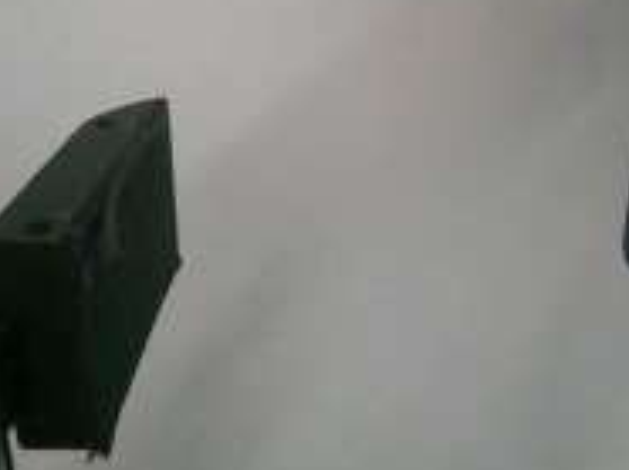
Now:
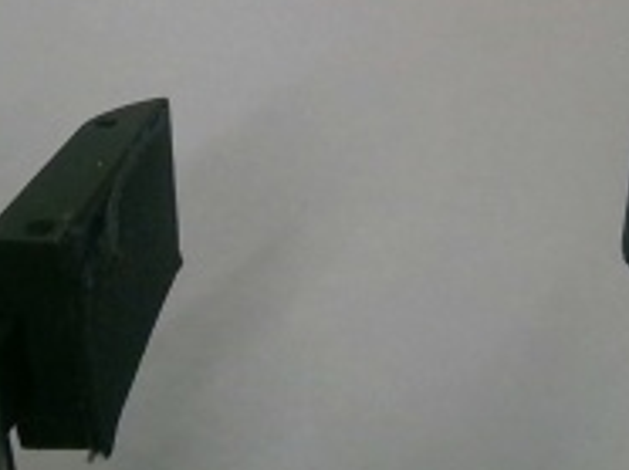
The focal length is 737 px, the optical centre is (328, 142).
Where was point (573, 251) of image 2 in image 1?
[521, 263]
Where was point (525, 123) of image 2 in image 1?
[467, 133]
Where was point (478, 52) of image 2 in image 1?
[415, 63]
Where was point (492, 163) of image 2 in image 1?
[432, 180]
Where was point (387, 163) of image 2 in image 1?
[321, 191]
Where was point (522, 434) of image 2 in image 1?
[472, 461]
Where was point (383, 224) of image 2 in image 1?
[319, 255]
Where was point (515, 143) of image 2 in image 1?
[457, 156]
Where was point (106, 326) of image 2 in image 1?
on the gripper
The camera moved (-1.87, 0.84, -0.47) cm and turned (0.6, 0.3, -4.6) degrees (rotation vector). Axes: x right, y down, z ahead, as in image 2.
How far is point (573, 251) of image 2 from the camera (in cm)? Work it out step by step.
In image 1: (521, 263)
Lens distortion: small
With the camera's turn undone = (521, 263) rotated by (-0.6, -0.3, 4.6) degrees = (507, 286)
Shift in x = 507 - 573 = -66 px
Pixels from centre = 507 - 328 = 179 px
Depth = (focal length * move right - pixels from centre * move ahead) / shift = (737 * (-1.87) - 179 * (-0.47)) / (-66) = (-1378.19 - (-84.13)) / (-66) = -1294.06 / (-66) = 19.6 cm
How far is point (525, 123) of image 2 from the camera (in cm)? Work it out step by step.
In image 1: (467, 133)
Lens distortion: small
With the camera's turn undone = (467, 133) rotated by (-0.6, -0.3, 4.6) degrees = (463, 152)
Shift in x = 463 - 525 = -62 px
Pixels from centre = 463 - 328 = 135 px
Depth = (focal length * move right - pixels from centre * move ahead) / shift = (737 * (-1.87) - 135 * (-0.47)) / (-62) = (-1378.19 - (-63.45)) / (-62) = -1314.74 / (-62) = 21.2 cm
